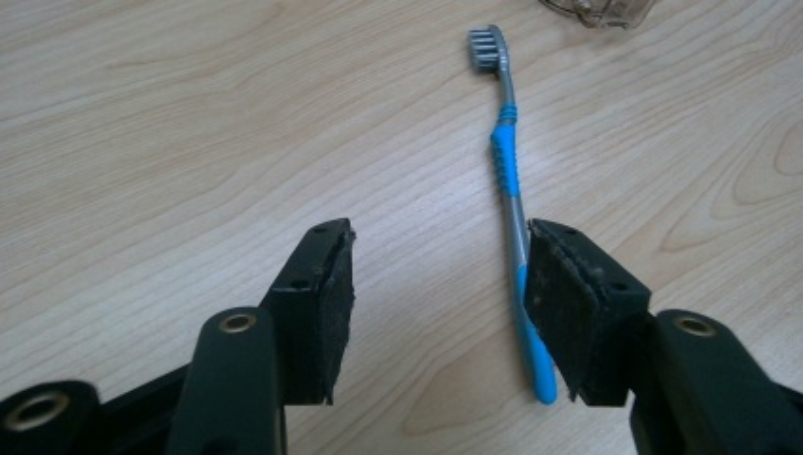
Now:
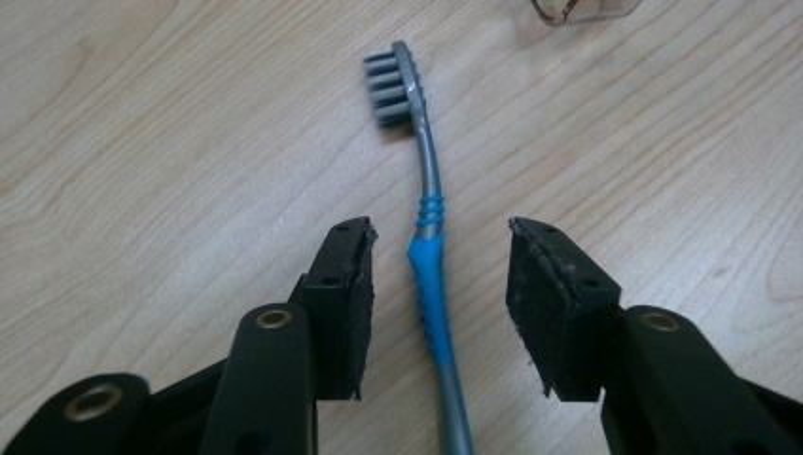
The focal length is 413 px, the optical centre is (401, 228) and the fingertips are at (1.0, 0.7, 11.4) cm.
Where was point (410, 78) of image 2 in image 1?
[500, 41]
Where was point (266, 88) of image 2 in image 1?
[399, 43]
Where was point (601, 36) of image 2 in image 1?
[621, 46]
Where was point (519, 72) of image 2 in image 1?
[566, 58]
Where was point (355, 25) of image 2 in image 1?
[461, 19]
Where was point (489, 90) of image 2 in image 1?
[546, 63]
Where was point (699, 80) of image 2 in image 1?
[684, 77]
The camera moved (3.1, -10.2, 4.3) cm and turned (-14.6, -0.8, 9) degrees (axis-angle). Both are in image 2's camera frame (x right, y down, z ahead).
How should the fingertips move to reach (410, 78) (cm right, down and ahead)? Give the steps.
Same point in image 1: (500, 41)
Lens distortion: small
Without the rotation = (500, 41) rotated by (14.6, 0.8, -9) degrees = (479, -124)
Parallax in y = -124 - 78 = -202 px
Pixels from centre = -124 - 228 = -352 px
Depth = (focal length * move down - pixels from centre * move ahead) / parallax = (413 * (-10.2) - (-352) * 4.3) / (-202) = (-4212.6 - (-1513.6)) / (-202) = -2699 / (-202) = 13.4 cm
Right of the camera = (x - centre x) * depth / focal length = (410 - 401) * 13.4 / 413 = 0.3 cm
Down from the camera = (y - centre y) * depth / focal length = (78 - 228) * 13.4 / 413 = -4.9 cm
Offset = (right, down, depth) - fingertips = (0.3, -4.9, 13.4) - (1.0, 0.7, 11.4) = (-0.7, -5.6, 2.0) cm
Would the fingertips close on that exact spot? no
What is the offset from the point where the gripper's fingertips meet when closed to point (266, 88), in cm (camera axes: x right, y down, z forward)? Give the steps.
Same point in image 1: (399, 43)
Lens distortion: small
Without the rotation = (399, 43) rotated by (14.6, 0.8, -9) degrees = (362, -100)
Parallax in y = -100 - 88 = -188 px
Pixels from centre = -100 - 228 = -328 px
Depth = (focal length * move down - pixels from centre * move ahead) / parallax = (413 * (-10.2) - (-328) * 4.3) / (-188) = (-4212.6 - (-1410.4)) / (-188) = -2802.2 / (-188) = 14.9 cm
Right of the camera = (x - centre x) * depth / focal length = (266 - 401) * 14.9 / 413 = -4.9 cm
Down from the camera = (y - centre y) * depth / focal length = (88 - 228) * 14.9 / 413 = -5.1 cm
Offset = (right, down, depth) - fingertips = (-4.9, -5.1, 14.9) - (1.0, 0.7, 11.4) = (-5.9, -5.8, 3.5) cm
Would the fingertips close on that exact spot? no
